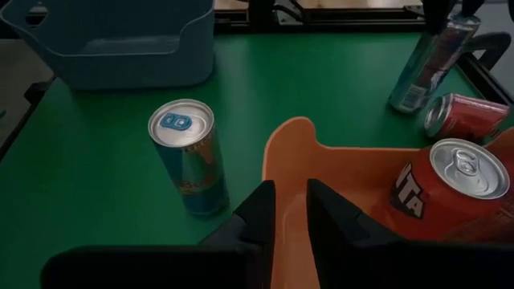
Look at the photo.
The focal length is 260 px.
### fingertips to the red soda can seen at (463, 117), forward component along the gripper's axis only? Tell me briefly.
The red soda can seen at (463, 117): 8.8 in.

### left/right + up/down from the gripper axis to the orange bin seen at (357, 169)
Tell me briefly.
It's 3.8 in to the right and 2.7 in down.

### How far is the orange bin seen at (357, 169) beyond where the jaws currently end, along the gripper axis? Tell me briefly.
Around 6.4 in to go.

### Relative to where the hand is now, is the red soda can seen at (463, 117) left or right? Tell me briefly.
Should be right.

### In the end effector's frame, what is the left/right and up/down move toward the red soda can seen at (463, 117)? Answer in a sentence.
Move the gripper 9.6 in to the right and 1.0 in down.

